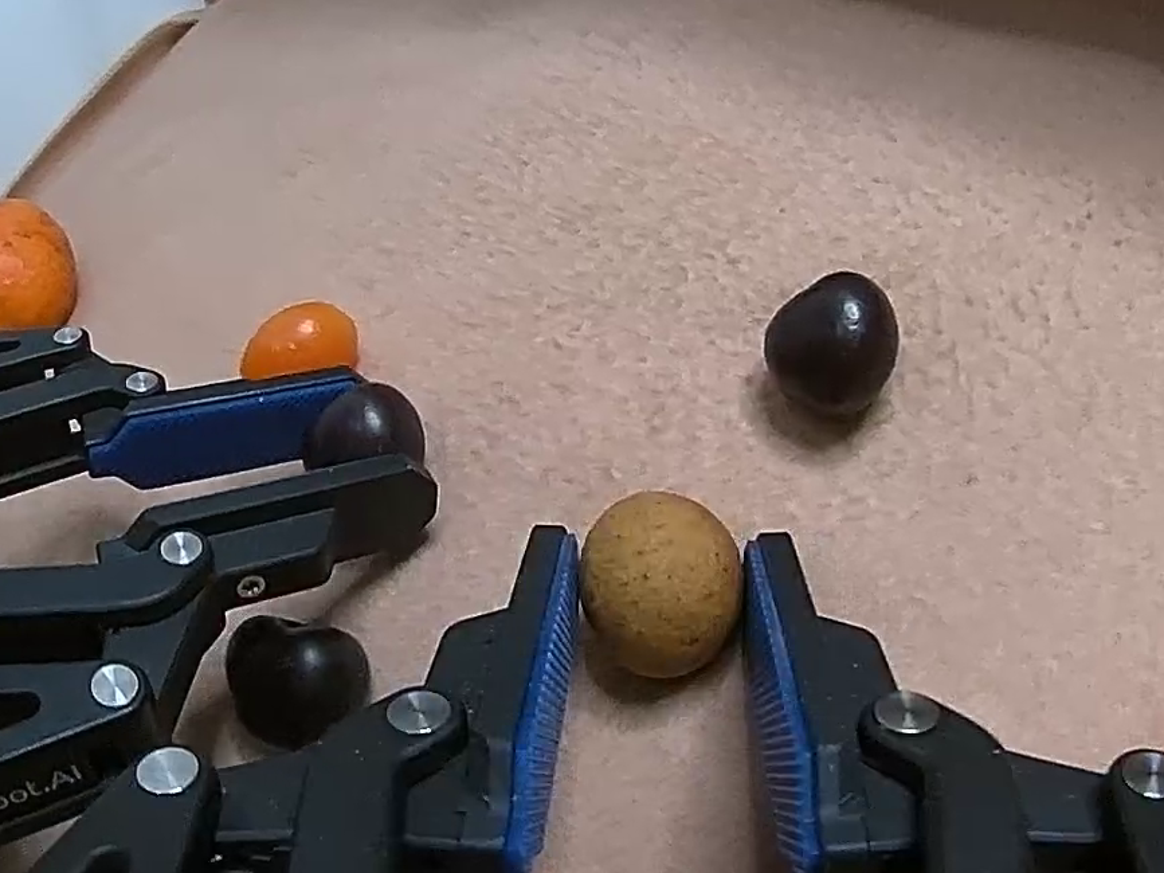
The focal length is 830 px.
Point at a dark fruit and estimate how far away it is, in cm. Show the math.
Position in the image: (834, 337)
Opposite edges: (777, 386), (893, 311)
Span in pixels = √((893 - 777)² + (386 - 311)²) = 138 px
True span ≈ 2.3 cm
Depth = focal length × true span / span in pixels = 830 × 2.3 / 138 = 13.8 cm
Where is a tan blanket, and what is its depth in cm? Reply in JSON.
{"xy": [559, 137], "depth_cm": 20.3}
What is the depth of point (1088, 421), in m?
0.12
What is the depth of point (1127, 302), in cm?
13.3
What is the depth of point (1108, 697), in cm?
10.0
